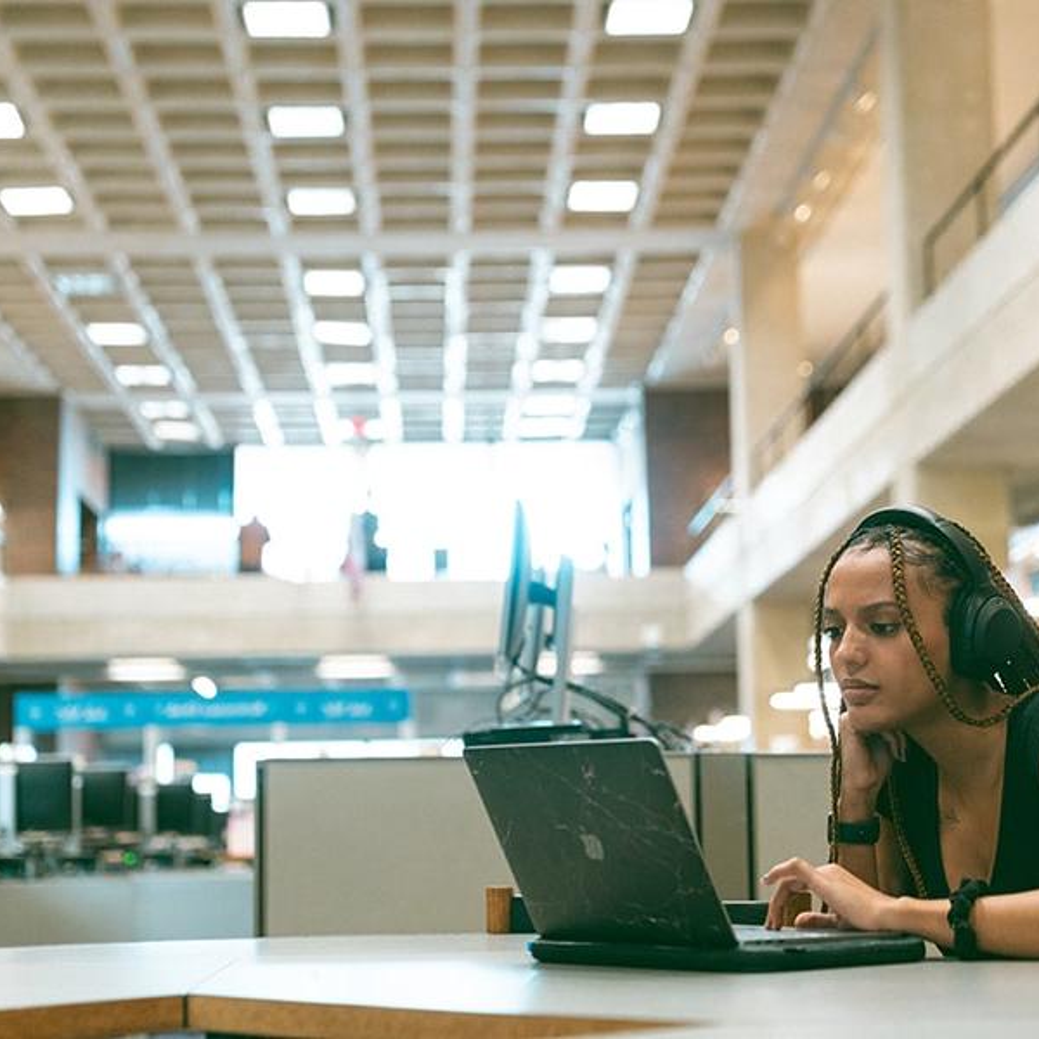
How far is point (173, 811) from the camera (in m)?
13.469
